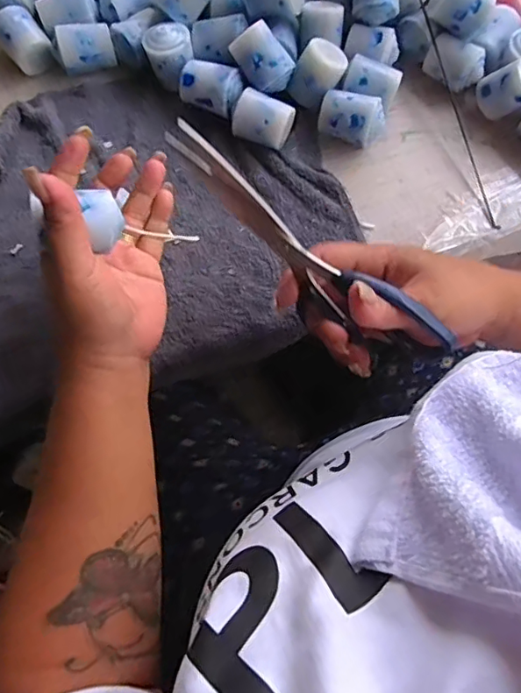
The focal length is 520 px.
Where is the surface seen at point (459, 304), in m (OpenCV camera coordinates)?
(0.109, -0.024, 0.279)

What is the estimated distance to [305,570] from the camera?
0.225 meters

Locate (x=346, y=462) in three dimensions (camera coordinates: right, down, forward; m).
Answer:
(0.047, 0.062, 0.283)

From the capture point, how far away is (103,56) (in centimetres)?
42.4

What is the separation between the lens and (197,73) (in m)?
0.398

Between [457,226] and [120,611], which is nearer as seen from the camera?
[120,611]

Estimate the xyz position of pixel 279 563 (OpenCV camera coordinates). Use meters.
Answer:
(0.009, 0.094, 0.235)

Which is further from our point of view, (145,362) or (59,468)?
(145,362)

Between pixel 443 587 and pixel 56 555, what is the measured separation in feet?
0.668

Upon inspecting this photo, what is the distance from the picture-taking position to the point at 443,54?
1.317 ft

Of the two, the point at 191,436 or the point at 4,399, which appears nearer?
the point at 4,399

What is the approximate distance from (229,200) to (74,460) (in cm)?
17.0

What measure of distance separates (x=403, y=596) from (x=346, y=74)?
371mm

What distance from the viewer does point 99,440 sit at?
0.306m

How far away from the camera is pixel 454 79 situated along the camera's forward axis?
0.408m

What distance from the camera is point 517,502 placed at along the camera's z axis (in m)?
0.207

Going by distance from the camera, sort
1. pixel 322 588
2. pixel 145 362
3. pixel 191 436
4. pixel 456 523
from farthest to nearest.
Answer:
pixel 191 436
pixel 145 362
pixel 322 588
pixel 456 523

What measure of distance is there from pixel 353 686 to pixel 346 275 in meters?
0.178

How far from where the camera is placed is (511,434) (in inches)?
8.30

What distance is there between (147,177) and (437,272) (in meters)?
0.195

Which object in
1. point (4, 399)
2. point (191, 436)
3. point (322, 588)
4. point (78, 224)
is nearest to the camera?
point (322, 588)

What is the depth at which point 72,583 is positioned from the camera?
0.290 m

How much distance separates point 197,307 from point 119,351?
9.0cm
